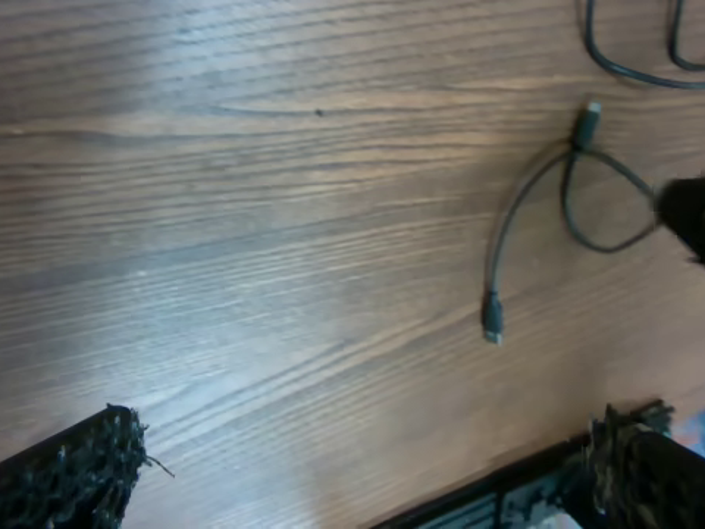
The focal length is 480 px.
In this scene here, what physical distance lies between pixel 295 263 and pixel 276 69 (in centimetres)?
11.3

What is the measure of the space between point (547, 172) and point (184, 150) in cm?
25.2

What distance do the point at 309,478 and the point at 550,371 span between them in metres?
0.240

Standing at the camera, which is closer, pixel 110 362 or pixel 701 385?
pixel 110 362

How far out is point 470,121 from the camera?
30.9 centimetres

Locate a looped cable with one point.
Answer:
(583, 131)

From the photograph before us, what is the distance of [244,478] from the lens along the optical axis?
1.152 feet

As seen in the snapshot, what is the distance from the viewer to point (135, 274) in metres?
0.267

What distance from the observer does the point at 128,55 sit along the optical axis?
8.93 inches

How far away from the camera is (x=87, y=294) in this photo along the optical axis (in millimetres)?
261

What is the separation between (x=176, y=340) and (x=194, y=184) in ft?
0.314

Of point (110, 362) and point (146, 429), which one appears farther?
point (146, 429)

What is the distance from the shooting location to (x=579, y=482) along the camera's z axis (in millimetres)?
452

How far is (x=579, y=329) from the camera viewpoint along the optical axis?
436 millimetres

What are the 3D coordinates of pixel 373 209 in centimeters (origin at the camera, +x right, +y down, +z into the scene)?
(1.4, -3.5, 30.7)

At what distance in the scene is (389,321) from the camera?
1.135 feet

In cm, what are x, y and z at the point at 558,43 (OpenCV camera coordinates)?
(13.8, -14.7, 31.1)

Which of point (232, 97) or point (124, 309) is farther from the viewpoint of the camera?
point (124, 309)
